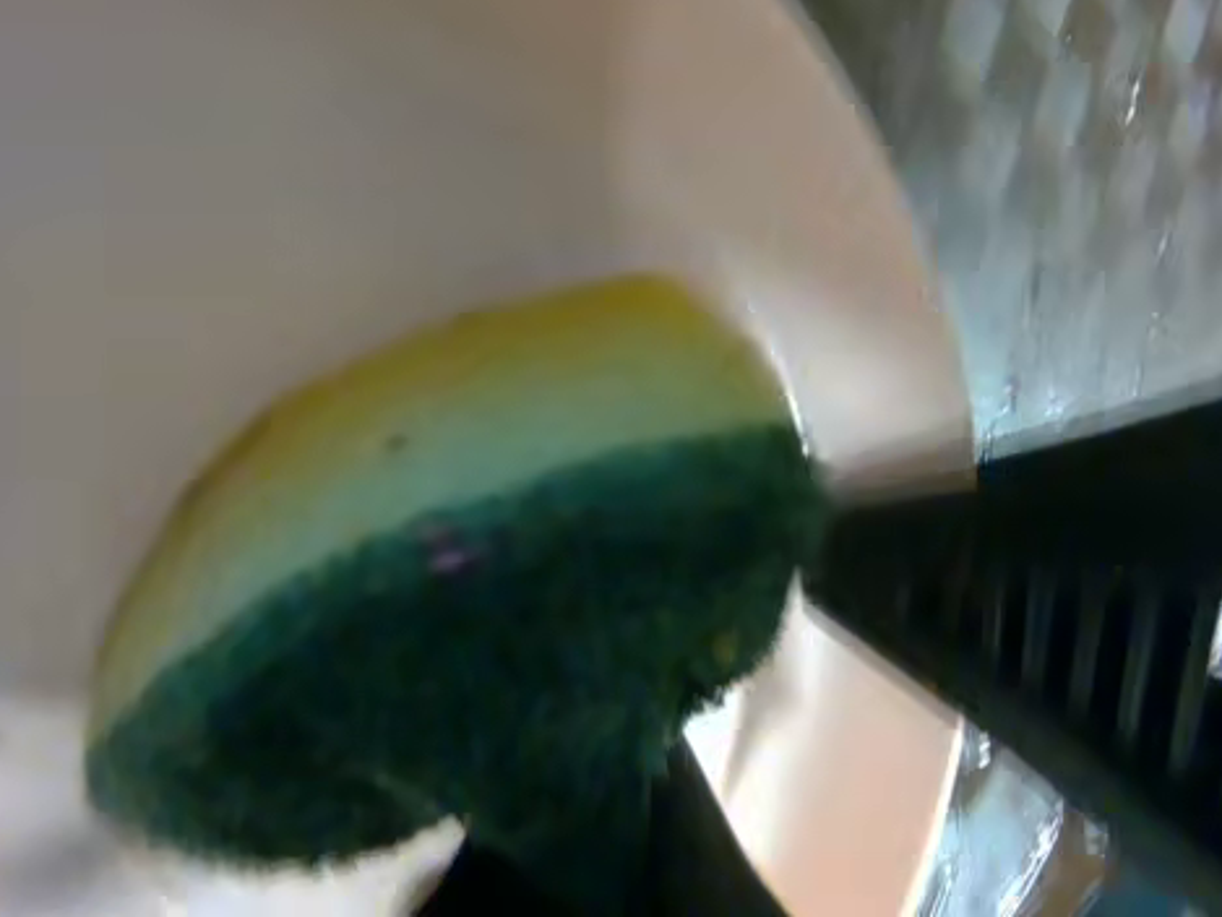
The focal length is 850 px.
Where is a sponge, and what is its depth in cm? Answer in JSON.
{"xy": [353, 644], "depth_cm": 7.8}
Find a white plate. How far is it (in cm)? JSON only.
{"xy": [144, 186], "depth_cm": 7.1}
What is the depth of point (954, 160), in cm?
12.4
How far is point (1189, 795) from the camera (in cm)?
8.9
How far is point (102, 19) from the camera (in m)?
0.066
